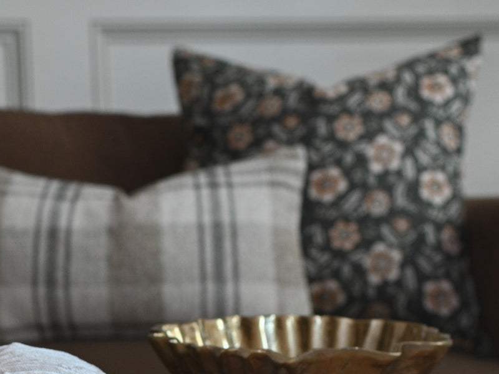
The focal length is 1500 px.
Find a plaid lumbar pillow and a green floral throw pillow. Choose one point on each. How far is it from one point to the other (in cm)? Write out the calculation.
Plaid lumbar pillow: pixel (123, 250), depth ≈ 188.8 cm
Green floral throw pillow: pixel (359, 175), depth ≈ 198.3 cm
Offset across the image ≈ 32.9 cm
Depth offset = 198.3 - 188.8 = 9.5 cm
Total distance = √(offset across the image² + depth offset²) = √(32.9² + 9.5²) = 34.2 cm
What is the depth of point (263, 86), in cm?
208.3
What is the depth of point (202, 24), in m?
2.596
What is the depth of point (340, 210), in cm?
198.2
